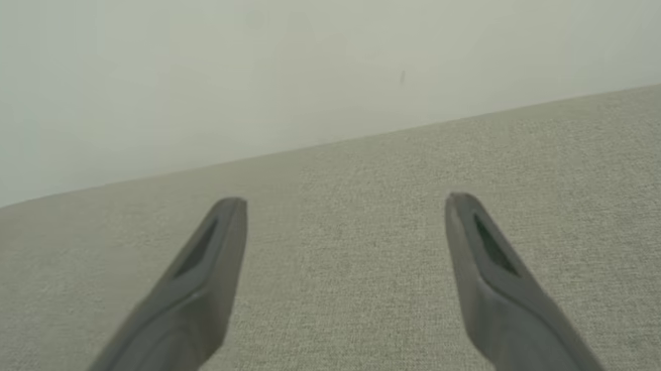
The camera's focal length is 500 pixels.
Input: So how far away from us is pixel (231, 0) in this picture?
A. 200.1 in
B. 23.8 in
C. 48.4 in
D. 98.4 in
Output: B
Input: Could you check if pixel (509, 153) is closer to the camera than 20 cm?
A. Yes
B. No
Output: B
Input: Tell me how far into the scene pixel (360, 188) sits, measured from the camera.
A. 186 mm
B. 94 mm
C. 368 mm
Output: C
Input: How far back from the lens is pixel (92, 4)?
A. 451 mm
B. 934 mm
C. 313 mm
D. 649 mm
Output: D
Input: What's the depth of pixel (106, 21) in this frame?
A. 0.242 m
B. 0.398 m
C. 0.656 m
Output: C
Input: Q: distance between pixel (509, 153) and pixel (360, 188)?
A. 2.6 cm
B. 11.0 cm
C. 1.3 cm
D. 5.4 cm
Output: B
